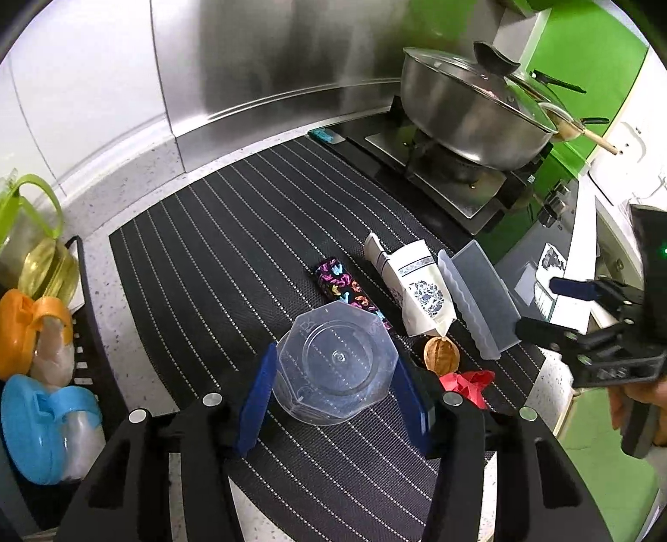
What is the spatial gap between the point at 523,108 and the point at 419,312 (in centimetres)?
37.2

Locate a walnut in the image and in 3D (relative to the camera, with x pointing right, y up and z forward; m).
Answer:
[442, 355], at (0.092, -0.070, 0.203)

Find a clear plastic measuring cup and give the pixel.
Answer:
(336,368)

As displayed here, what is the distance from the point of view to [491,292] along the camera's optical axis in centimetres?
21.8

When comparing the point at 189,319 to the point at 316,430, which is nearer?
the point at 316,430

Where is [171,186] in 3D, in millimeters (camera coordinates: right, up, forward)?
(-204, 109, 279)

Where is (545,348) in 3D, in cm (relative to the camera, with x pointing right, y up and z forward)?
(14.9, -5.2, 13.6)

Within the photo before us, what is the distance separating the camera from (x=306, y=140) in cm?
35.3

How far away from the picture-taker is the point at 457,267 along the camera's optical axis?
0.812 ft

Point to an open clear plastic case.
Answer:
(480, 297)

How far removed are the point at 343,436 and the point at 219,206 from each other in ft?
0.837

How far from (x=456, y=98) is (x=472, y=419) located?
278 mm

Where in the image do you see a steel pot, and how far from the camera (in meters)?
[472,116], 0.213 meters

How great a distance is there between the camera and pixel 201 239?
243mm

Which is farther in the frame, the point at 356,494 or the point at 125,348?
the point at 125,348

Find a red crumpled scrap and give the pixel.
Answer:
[470,386]

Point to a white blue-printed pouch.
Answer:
(418, 288)

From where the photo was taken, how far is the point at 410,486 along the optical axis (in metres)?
0.153

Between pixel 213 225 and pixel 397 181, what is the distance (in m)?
0.225

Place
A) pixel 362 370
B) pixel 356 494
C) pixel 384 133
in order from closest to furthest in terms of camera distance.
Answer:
1. pixel 362 370
2. pixel 356 494
3. pixel 384 133

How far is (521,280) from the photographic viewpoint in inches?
10.53

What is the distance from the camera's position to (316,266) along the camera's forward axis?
0.721 feet

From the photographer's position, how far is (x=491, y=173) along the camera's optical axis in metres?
0.367
